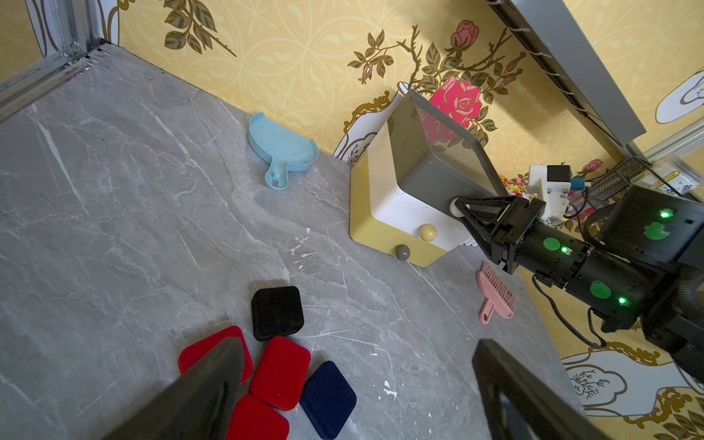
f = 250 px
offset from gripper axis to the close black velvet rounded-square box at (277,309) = Left: 96 millimeters, down: 151 millimeters
